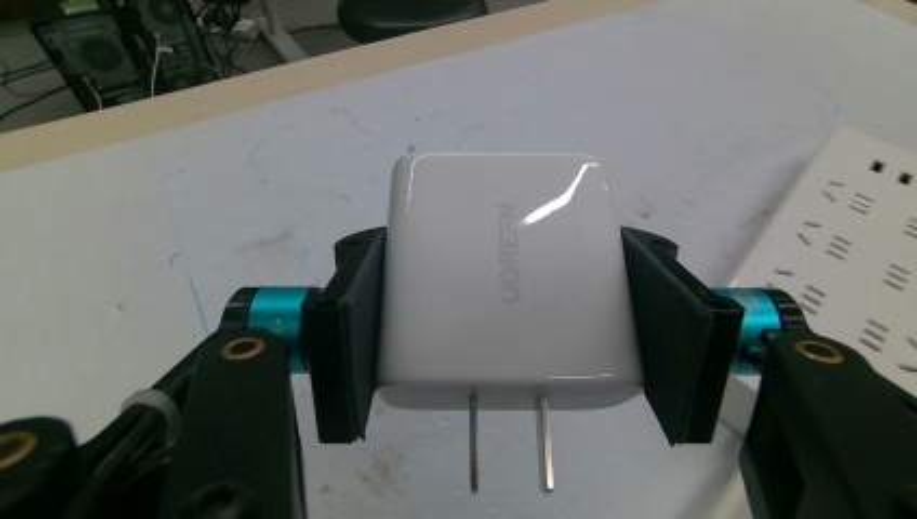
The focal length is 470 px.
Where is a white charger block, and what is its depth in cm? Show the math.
Position in the image: (507, 318)
Opposite edges: (386, 281), (626, 281)
Span in pixels = 626 - 386 = 240 px
Physical span ≈ 5.0 cm
Depth = focal length * physical span / span in pixels = 470 * 5.0 / 240 = 9.8 cm
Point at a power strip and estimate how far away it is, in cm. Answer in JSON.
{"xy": [831, 254], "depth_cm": 22.0}
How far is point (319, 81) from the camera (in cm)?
35.9
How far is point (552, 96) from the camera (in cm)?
35.2
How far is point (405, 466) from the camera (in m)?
0.180
